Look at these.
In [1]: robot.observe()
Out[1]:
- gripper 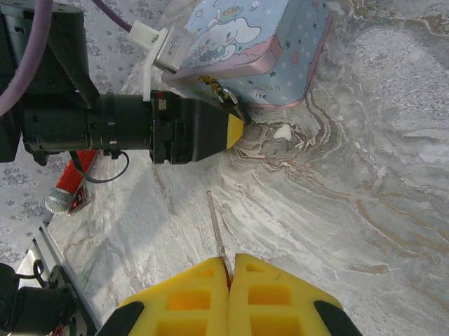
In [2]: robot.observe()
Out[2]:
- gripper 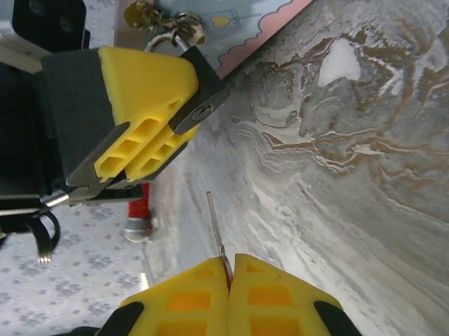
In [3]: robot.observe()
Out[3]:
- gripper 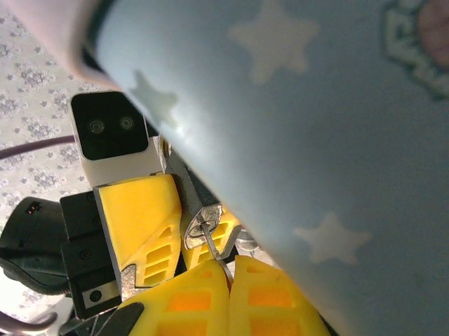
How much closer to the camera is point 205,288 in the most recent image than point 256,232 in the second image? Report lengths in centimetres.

9.3 cm

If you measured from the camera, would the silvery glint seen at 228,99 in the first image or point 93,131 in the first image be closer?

Point 93,131 in the first image

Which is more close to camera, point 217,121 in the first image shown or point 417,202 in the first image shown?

Point 417,202 in the first image shown

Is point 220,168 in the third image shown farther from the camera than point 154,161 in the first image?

No

